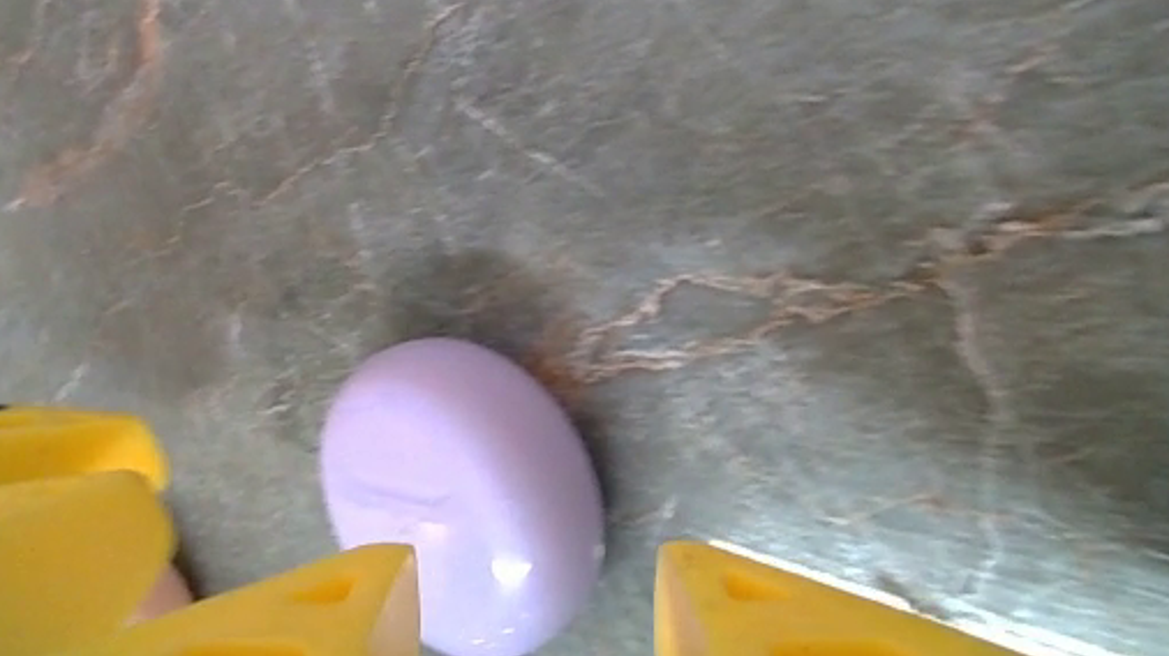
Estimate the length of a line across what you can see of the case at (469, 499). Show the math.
True span ≈ 4.7 cm
Endpoints: (358, 370), (571, 616)
Apparent span = √((571 - 358)² + (616 - 370)²) = 325 px
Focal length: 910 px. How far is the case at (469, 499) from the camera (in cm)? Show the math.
Depth = focal length · true span / apparent span = 910 · 4.7 / 325 = 13.2 cm
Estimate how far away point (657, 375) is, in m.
0.124
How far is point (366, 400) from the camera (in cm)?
13.4
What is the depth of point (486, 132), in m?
0.133
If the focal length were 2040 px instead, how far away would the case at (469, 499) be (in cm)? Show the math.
Depth = focal length · true span / apparent span = 2040 · 4.7 / 325 = 29.5 cm
